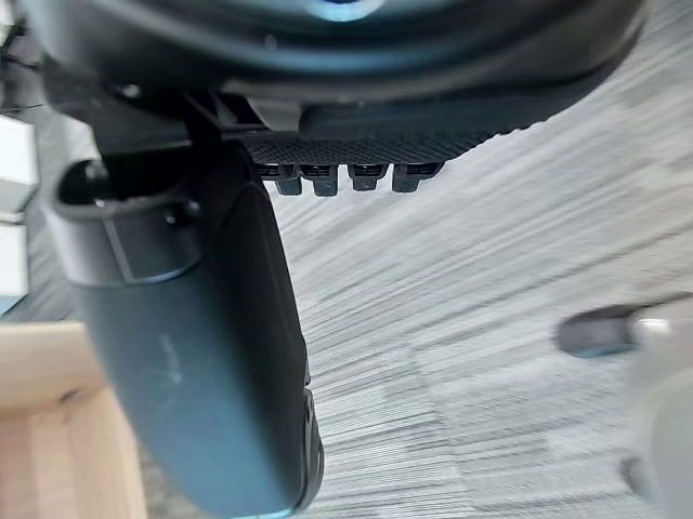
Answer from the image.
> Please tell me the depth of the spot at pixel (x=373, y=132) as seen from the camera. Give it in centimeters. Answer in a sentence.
The distance from the camera to the spot at pixel (x=373, y=132) is 6.3 cm.
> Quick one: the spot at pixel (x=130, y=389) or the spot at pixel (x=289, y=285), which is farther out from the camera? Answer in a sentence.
Of the two, the spot at pixel (x=289, y=285) and the spot at pixel (x=130, y=389), the farther is the spot at pixel (x=289, y=285).
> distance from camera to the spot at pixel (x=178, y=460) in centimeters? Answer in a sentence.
As far as I can tell, the spot at pixel (x=178, y=460) is 6.4 cm from the camera.
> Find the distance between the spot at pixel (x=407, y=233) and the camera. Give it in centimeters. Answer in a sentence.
In this image, the depth of the spot at pixel (x=407, y=233) is roughly 65.5 cm.
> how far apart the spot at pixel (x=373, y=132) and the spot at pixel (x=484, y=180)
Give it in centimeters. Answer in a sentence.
The estimated distance from the spot at pixel (x=484, y=180) to the spot at pixel (x=373, y=132) is 58.9 cm.
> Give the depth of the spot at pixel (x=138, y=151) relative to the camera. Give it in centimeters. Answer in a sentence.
The depth at the spot at pixel (x=138, y=151) is 5.2 cm.
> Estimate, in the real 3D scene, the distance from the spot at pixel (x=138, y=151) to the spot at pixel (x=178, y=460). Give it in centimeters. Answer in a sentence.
A straight line from the spot at pixel (x=138, y=151) to the spot at pixel (x=178, y=460) would be 5.8 cm long.
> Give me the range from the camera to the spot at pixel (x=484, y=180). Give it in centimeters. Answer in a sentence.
The spot at pixel (x=484, y=180) is at a depth of 58.9 cm.
